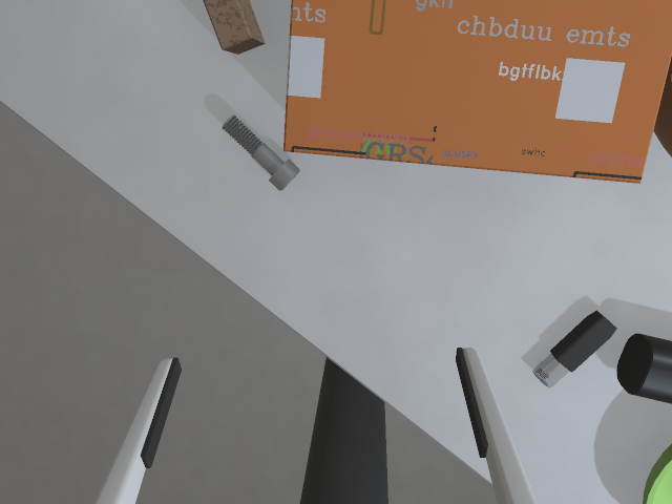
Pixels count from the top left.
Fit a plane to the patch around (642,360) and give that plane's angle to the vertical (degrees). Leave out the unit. 0
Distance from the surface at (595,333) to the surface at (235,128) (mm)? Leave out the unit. 218
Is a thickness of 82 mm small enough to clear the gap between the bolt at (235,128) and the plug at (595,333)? Yes.
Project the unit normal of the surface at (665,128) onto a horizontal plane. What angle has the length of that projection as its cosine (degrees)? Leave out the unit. 4
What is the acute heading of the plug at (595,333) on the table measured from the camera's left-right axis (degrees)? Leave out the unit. 51
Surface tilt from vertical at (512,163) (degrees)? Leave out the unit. 90
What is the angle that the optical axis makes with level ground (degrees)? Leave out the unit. 73
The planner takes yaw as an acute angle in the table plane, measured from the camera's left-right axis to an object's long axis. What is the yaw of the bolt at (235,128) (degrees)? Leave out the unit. 44
